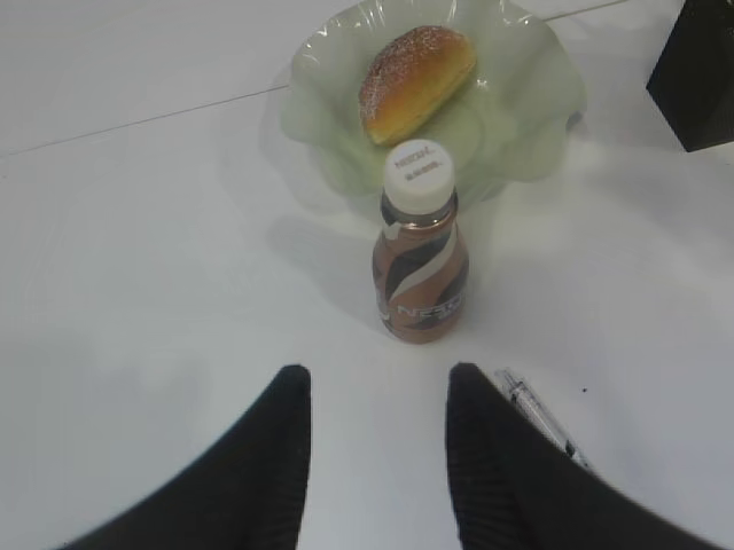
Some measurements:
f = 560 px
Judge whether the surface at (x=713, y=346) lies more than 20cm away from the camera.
Yes.
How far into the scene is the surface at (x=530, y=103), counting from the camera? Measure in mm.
438mm.
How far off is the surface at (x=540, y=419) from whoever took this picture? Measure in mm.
343mm.
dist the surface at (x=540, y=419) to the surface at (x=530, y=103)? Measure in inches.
9.4in.
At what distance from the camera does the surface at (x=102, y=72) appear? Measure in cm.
52.9cm.
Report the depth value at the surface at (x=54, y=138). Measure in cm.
49.6cm.
